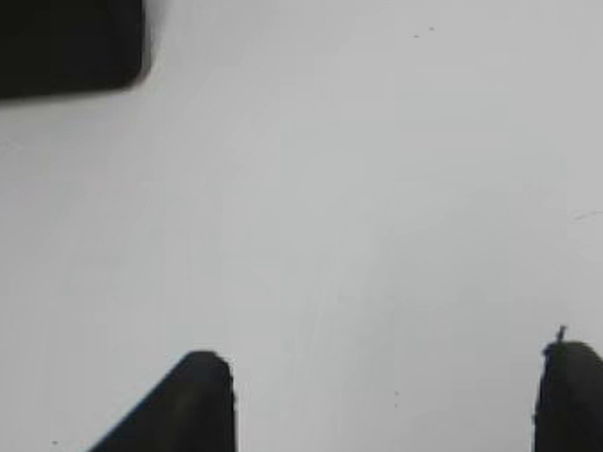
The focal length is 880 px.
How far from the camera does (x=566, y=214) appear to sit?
0.390m

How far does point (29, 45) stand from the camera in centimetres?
39.2

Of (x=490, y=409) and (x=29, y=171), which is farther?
(x=29, y=171)

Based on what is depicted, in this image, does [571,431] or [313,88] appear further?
[313,88]

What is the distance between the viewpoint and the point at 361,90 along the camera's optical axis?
0.429 m

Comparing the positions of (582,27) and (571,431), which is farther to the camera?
(582,27)

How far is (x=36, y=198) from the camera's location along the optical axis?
400mm

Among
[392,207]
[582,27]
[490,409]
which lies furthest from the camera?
[582,27]

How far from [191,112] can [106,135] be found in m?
0.039

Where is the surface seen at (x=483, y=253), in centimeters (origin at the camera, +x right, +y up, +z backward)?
(8.0, -1.2, -38.0)

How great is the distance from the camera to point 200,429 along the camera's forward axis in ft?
0.324

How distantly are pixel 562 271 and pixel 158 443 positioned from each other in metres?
0.310

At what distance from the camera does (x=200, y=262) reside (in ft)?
1.252

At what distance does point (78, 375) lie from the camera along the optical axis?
1.171ft

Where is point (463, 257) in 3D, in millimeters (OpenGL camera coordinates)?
(71, -14, -379)

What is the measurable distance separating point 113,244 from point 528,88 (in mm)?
210

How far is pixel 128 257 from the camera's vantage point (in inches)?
15.11

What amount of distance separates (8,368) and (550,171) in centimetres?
24.7

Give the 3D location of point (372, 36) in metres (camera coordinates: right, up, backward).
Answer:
(0.036, 0.096, -0.447)

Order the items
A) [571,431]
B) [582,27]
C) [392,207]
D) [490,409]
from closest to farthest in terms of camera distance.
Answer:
[571,431] < [490,409] < [392,207] < [582,27]

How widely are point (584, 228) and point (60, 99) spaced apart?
9.80 inches

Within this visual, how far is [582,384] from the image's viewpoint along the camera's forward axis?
0.333 feet

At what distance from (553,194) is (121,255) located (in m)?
0.193
